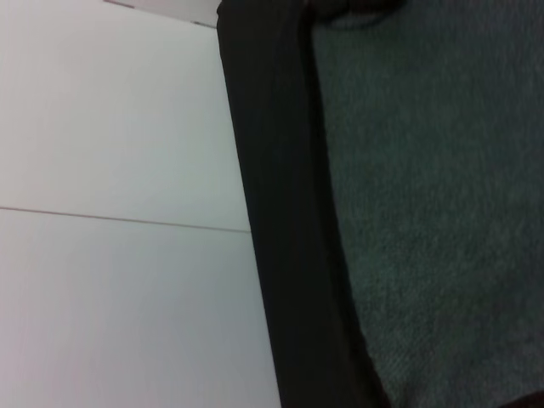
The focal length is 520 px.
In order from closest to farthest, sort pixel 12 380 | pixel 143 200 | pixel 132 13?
pixel 12 380
pixel 143 200
pixel 132 13

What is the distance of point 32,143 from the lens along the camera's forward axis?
0.466 meters

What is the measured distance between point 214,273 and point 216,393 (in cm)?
10.0

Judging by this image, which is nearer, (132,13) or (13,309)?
(13,309)

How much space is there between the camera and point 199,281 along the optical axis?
432 mm

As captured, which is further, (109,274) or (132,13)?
(132,13)

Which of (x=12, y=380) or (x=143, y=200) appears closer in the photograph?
(x=12, y=380)

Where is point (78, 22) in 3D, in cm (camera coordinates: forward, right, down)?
(58.2, -20.9, -20.5)

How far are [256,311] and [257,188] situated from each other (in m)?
0.114

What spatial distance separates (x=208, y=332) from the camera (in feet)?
1.337

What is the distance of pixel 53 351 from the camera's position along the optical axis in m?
0.364

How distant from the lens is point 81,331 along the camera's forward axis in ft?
1.238

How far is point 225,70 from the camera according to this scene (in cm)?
60.0

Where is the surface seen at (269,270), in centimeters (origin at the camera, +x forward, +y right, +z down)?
(44.1, 0.3, 5.5)

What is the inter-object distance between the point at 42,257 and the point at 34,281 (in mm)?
21

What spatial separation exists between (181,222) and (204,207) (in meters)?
0.028

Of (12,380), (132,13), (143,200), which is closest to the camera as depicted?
(12,380)

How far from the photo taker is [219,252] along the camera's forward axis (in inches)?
17.92

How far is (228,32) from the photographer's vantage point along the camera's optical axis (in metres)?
0.598

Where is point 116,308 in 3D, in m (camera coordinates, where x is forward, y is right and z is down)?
(0.396, -0.114, 0.077)

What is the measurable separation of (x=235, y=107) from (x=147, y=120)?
9.3 centimetres

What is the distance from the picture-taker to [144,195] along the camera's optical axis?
0.467 meters

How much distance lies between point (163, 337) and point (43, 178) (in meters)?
0.175
